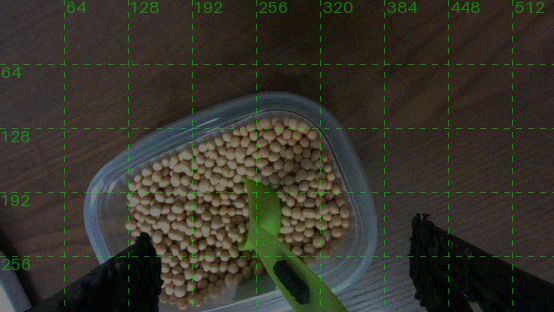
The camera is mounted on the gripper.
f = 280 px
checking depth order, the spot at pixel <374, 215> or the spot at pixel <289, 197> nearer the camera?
spot at pixel <374, 215>

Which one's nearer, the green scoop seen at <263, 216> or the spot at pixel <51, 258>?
green scoop seen at <263, 216>

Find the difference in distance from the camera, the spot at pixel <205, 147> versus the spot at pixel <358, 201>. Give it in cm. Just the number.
4

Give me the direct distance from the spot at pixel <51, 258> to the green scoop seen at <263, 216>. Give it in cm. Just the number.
23

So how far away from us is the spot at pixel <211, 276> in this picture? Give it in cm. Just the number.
18

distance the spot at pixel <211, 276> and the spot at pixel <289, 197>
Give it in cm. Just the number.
7

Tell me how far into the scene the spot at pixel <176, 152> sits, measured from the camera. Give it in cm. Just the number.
18

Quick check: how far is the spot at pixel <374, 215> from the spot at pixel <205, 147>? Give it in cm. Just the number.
11

